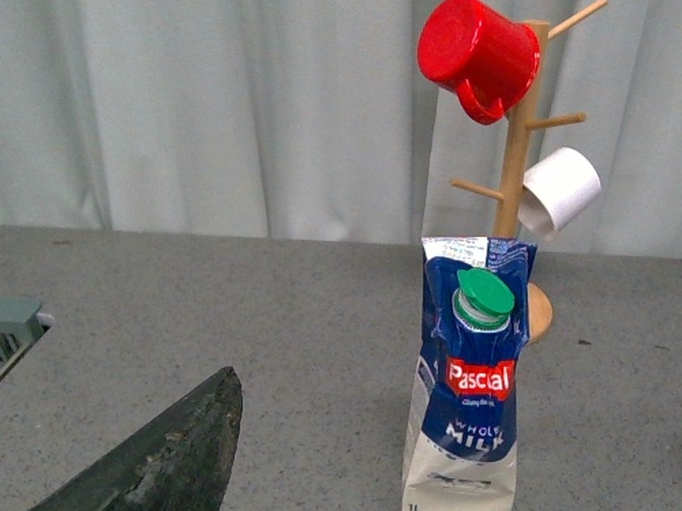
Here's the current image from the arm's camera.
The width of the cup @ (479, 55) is 9.3 centimetres.
